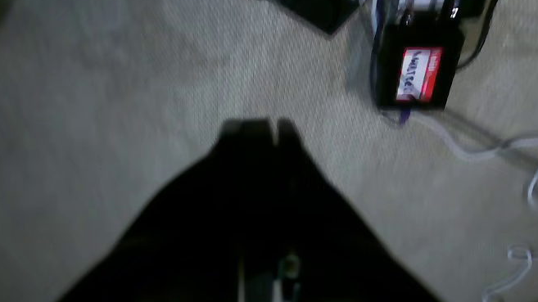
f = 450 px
is the black box thinner than 8 centimeters across
A: Yes
B: No

B

